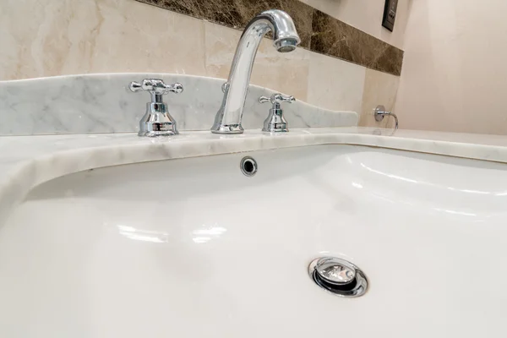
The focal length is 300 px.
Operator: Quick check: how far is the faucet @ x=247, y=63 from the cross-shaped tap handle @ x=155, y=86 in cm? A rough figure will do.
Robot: 12
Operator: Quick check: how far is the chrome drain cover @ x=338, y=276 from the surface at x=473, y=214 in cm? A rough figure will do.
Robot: 22
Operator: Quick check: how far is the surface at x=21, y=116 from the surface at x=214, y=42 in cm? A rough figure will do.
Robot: 32
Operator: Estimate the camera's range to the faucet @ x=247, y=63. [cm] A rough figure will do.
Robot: 41
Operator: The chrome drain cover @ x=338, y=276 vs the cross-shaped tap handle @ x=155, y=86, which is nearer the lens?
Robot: chrome drain cover
